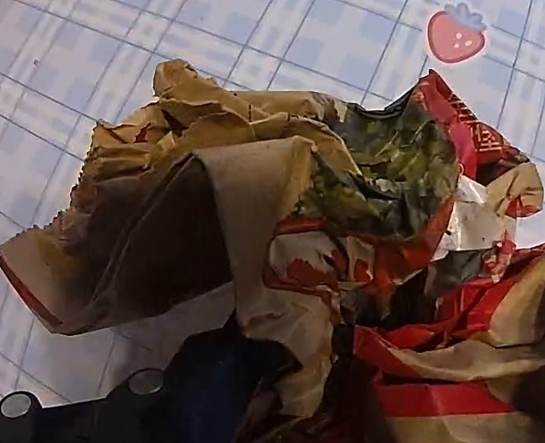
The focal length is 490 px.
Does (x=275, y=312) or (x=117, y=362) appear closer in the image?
(x=275, y=312)

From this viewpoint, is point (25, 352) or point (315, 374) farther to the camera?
point (25, 352)

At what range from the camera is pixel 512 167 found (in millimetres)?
111

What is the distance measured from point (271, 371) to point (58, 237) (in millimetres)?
61

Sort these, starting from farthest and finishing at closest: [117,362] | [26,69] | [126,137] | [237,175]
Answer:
[26,69] → [117,362] → [126,137] → [237,175]

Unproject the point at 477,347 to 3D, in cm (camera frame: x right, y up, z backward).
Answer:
(4.2, -2.8, -9.5)

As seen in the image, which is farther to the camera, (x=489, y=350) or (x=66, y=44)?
(x=66, y=44)

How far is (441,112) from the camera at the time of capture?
114 mm

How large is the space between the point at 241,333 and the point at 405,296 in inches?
1.44

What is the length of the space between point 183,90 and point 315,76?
77 mm

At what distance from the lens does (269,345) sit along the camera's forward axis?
9.6 centimetres

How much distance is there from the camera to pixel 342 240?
9.8 cm

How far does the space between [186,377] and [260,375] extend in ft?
0.06

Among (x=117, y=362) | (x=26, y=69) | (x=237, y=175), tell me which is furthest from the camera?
(x=26, y=69)

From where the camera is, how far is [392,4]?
181 mm

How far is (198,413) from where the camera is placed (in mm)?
79

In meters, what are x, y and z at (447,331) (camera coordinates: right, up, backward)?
(0.036, -0.024, -0.099)

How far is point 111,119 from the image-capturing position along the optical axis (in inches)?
7.21

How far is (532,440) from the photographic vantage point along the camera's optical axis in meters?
0.08

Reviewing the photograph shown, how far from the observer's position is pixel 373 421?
0.09 meters

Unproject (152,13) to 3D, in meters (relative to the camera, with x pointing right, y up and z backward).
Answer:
(-0.055, 0.084, -0.191)

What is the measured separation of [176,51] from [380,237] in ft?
0.42

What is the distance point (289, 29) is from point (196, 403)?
5.86 inches
